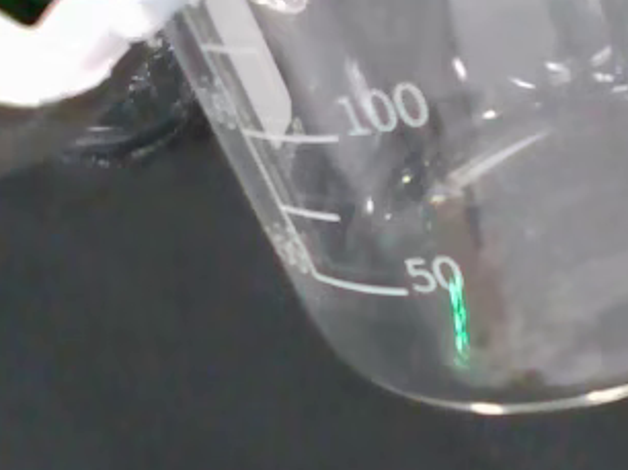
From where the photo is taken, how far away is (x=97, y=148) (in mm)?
305

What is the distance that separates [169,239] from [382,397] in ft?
0.214

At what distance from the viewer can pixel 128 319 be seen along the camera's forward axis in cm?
30.0

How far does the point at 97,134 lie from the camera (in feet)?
1.001

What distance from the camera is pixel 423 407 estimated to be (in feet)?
1.018

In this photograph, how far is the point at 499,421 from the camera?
1.026 ft

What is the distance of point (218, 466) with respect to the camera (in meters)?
0.298

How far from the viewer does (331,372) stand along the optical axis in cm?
30.7

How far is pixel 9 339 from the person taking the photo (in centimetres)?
29.4

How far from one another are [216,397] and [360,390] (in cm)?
3.6

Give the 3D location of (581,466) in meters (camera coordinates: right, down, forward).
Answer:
(0.068, 0.059, 0.315)

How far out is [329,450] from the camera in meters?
0.303

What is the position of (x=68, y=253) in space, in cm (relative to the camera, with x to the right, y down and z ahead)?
(-5.8, 0.5, 30.0)

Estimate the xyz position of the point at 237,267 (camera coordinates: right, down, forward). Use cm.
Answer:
(-1.9, 0.8, 30.7)
